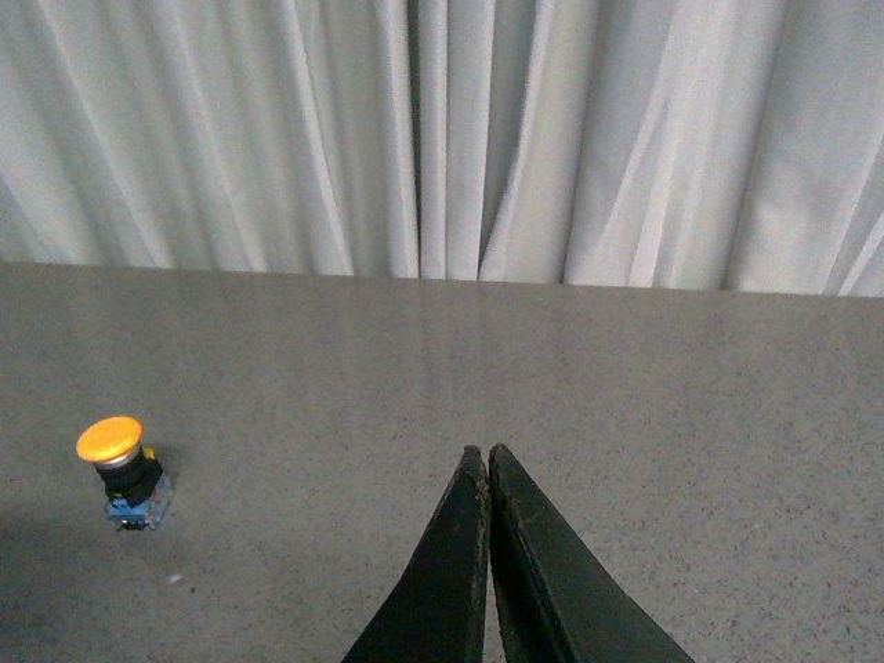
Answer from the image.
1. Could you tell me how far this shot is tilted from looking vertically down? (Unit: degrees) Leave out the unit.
59
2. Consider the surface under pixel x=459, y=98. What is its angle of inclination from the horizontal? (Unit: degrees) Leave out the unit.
82
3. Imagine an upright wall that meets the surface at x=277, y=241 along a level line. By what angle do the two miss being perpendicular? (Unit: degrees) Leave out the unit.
89
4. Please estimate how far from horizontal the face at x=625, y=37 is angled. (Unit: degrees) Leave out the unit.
85
